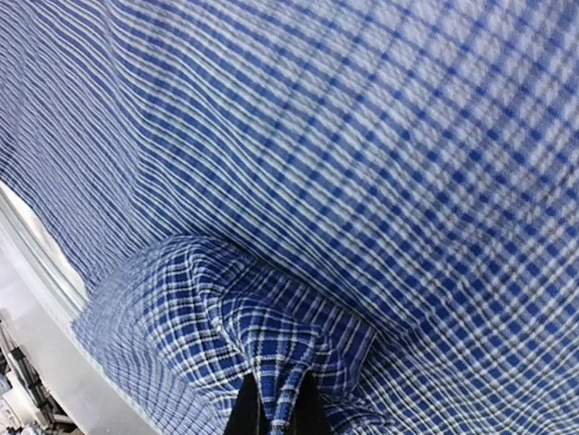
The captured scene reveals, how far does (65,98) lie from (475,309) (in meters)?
0.224

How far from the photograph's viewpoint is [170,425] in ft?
0.638

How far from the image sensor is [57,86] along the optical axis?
7.27 inches

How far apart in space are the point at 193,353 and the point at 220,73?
0.101 meters

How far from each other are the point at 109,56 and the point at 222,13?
0.235ft

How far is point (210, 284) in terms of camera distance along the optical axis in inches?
5.19

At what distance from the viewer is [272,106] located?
0.404 feet

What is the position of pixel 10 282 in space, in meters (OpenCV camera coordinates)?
(-0.396, 0.099, 0.442)

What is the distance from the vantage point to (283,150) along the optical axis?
5.00 inches

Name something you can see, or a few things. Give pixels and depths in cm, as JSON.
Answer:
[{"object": "checked cloth", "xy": [359, 98], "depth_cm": 10.8}]

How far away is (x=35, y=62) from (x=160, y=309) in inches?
7.06

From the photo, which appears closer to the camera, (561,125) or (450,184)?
(561,125)

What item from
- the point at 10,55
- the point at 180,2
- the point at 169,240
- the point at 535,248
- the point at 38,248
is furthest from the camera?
the point at 38,248

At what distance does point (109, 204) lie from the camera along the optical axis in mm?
197

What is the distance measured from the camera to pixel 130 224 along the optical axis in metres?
0.191

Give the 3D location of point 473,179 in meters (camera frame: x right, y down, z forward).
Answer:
(0.052, -0.010, 0.099)

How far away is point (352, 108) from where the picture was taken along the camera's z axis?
11.0 cm
